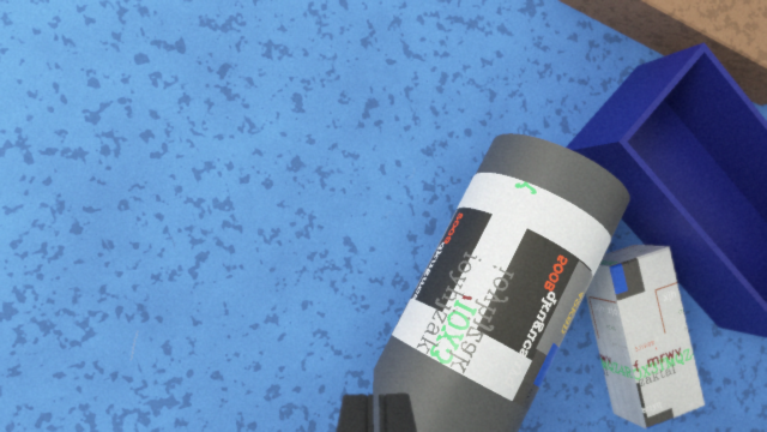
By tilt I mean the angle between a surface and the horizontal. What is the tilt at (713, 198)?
0 deg
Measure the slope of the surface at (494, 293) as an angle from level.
28 deg
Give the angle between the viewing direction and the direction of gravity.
16 deg
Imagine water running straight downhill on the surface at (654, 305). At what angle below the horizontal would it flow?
0 deg
